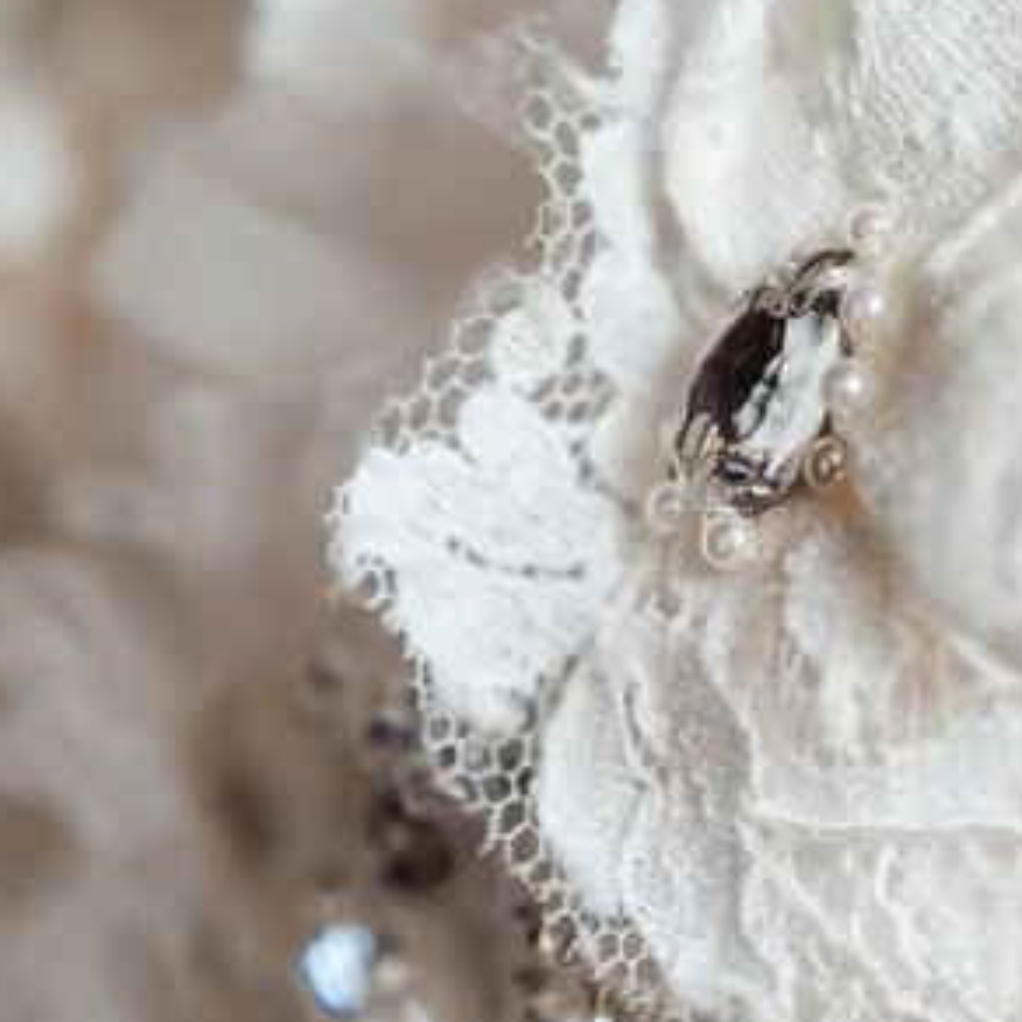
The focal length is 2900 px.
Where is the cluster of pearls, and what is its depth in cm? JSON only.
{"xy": [827, 390], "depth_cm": 11.4}
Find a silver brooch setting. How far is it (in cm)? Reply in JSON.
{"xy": [775, 397], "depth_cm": 11.6}
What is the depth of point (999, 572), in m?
0.11
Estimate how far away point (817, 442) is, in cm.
11.6
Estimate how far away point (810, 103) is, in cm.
12.3
